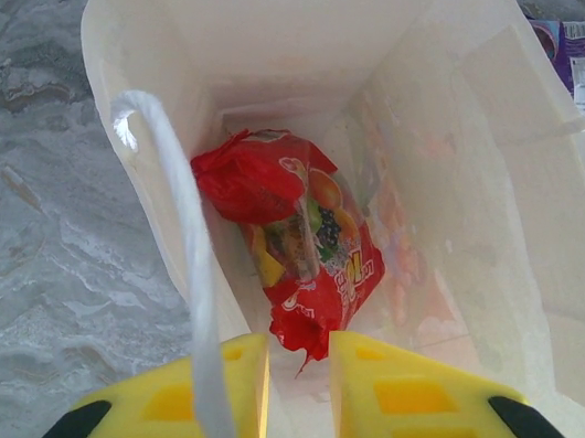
Depth from the camera, the bag @ (264, 15) as reference: is the red packet @ (296, 246) farther or closer?
farther
Horizontally in the image, which side of the bag @ (264, 15) is the gripper on?
right
To land on the red packet @ (296, 246), should the bag @ (264, 15) move up or down on screen?
down
